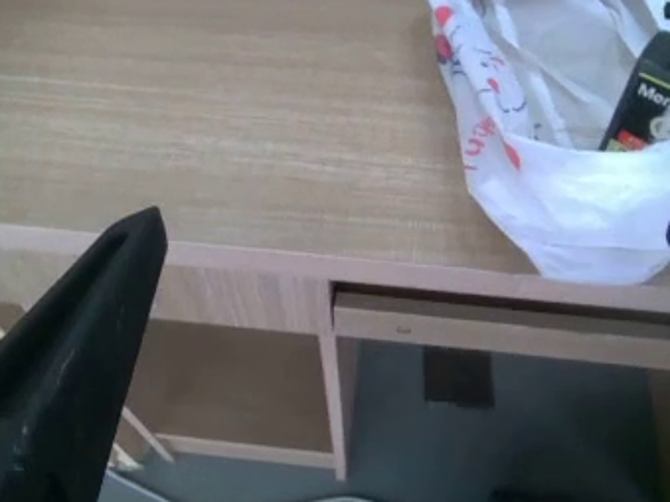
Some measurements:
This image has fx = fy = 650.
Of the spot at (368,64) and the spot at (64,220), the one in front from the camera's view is the spot at (64,220).
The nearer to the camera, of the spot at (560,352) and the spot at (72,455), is the spot at (72,455).
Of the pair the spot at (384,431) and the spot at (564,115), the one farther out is the spot at (384,431).
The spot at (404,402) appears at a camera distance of 1072 mm.
